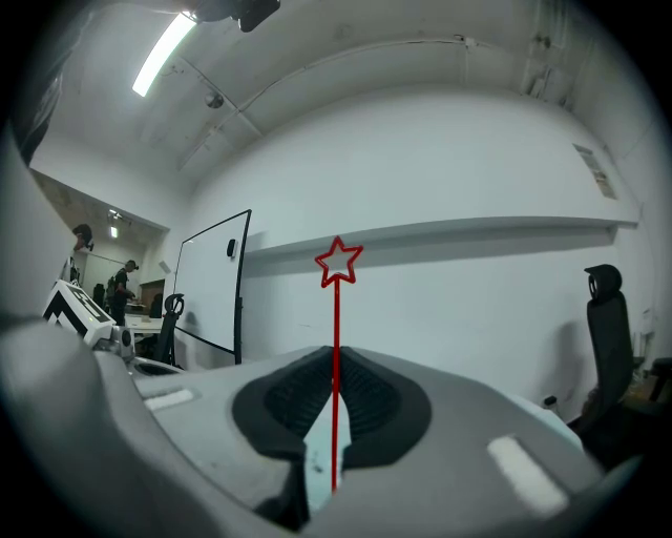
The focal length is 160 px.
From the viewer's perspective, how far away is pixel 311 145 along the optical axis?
111.8cm

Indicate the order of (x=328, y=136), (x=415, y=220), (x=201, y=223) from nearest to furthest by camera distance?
1. (x=415, y=220)
2. (x=328, y=136)
3. (x=201, y=223)

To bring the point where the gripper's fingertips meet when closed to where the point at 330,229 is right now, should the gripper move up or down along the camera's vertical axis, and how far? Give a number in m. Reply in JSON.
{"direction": "up", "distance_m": 0.267}

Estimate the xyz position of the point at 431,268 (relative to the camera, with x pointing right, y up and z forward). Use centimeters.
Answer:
(49.4, 0.1, 76.9)

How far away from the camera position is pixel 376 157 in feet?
2.850

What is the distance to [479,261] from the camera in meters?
0.677

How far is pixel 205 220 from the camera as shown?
153.1cm

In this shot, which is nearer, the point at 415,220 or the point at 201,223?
the point at 415,220

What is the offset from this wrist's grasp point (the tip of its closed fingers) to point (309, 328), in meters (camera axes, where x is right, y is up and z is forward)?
(-0.168, -0.318, 0.838)

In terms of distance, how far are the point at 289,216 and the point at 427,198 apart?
2.710 feet

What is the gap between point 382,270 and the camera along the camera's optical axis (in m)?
0.861

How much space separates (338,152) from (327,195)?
39.1 cm

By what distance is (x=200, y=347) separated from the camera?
1.331 meters

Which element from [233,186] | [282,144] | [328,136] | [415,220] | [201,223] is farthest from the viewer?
[201,223]

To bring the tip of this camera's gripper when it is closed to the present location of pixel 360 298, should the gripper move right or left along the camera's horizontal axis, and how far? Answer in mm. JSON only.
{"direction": "right", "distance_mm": 136}

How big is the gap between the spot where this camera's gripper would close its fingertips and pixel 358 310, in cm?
78.7

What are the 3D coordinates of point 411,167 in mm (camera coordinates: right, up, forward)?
(420, 578, 772)

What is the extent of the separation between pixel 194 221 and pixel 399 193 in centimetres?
247.2

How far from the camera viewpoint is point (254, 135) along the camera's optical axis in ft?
5.154

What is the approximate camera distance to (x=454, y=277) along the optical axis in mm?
715

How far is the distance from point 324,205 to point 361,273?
18.11 inches

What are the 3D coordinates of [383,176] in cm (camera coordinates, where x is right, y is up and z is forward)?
(26.6, 53.2, 81.9)

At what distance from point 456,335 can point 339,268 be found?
2.413 feet

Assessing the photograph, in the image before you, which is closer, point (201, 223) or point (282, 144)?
point (282, 144)

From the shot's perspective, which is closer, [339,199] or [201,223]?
[339,199]

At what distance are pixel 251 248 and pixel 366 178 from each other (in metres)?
0.907

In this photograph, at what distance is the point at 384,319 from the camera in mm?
801
